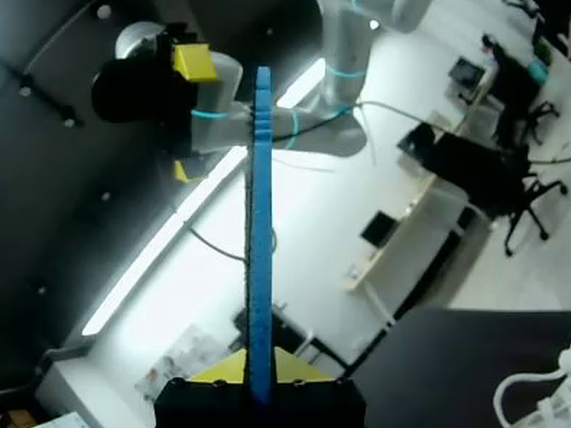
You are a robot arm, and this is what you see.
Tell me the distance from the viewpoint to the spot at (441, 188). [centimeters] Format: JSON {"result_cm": 298.7}
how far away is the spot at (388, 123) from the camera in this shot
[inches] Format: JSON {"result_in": 136.5}
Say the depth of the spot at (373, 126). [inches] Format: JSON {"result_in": 136.8}
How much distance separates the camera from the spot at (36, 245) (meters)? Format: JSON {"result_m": 2.425}
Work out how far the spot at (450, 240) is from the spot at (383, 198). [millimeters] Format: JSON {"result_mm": 904}
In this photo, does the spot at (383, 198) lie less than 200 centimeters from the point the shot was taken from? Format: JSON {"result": false}
